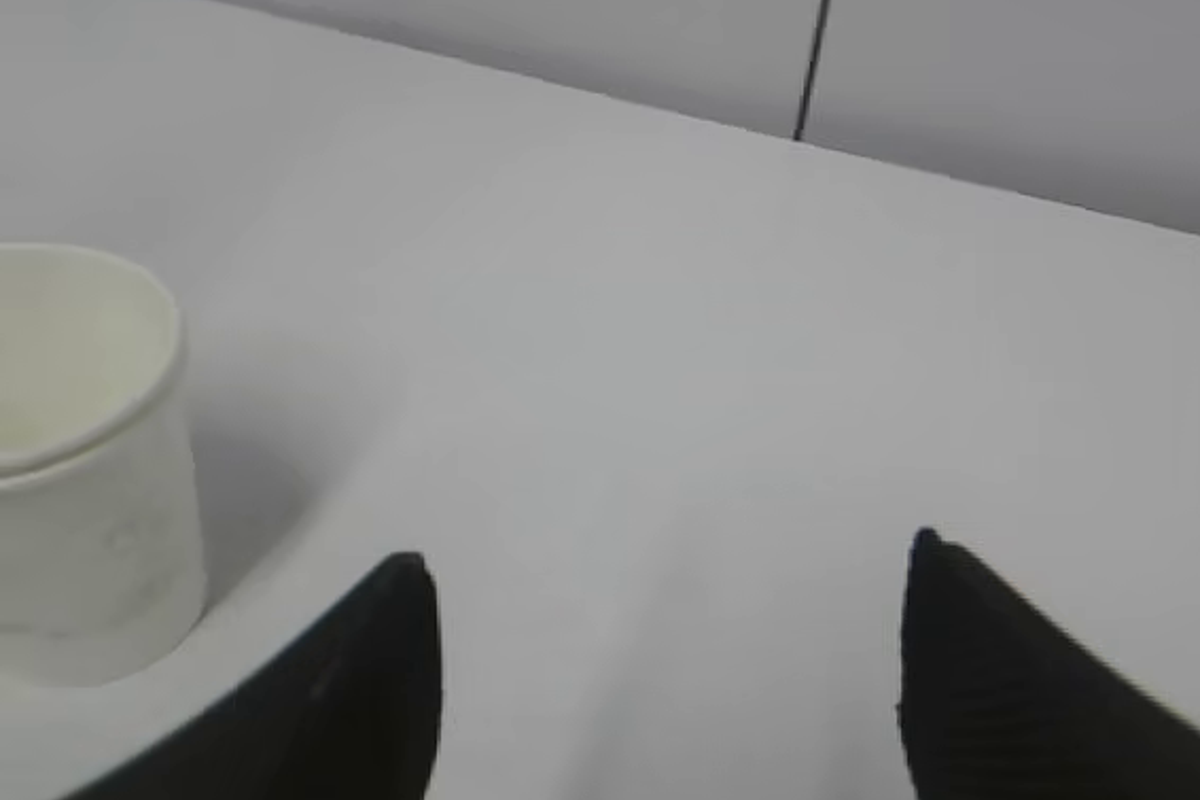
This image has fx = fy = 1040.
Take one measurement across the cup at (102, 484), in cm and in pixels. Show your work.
Real size ≈ 10.6 cm
Edge pixels: (102, 253), (102, 682)
Size in pixels = 682 - 253 = 429 px
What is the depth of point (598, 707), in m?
0.27
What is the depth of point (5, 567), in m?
0.22
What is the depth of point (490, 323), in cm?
38.9
